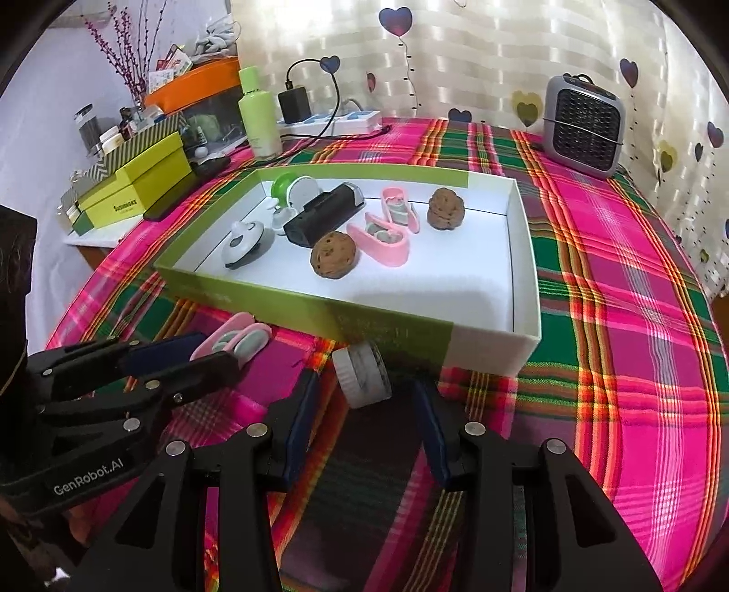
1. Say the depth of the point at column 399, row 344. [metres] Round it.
roughly 0.13 m
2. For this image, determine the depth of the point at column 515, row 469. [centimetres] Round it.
roughly 6 cm
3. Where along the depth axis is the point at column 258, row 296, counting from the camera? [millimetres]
roughly 136 mm
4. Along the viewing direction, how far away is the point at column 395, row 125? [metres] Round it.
roughly 0.40 m
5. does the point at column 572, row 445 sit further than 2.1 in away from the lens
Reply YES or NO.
YES
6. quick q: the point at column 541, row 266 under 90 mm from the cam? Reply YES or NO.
NO
